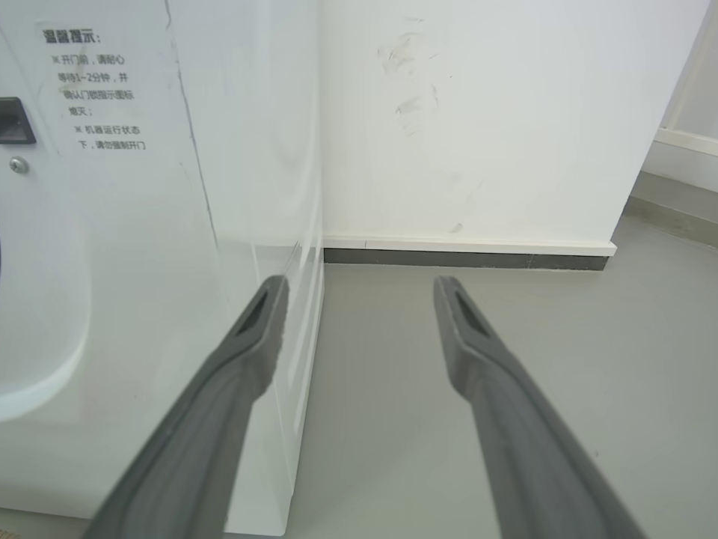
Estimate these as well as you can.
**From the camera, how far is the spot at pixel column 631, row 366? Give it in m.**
Close to 0.67 meters.

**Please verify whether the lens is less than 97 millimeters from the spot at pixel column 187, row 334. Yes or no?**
no

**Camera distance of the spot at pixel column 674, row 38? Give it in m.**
It's 0.62 meters away.

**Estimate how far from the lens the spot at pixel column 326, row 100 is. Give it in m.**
The camera is 0.72 meters from the spot at pixel column 326, row 100.

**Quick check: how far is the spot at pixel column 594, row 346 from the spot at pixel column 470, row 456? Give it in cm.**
Around 37 centimeters, point to point.

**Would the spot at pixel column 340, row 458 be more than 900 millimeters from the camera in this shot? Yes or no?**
no

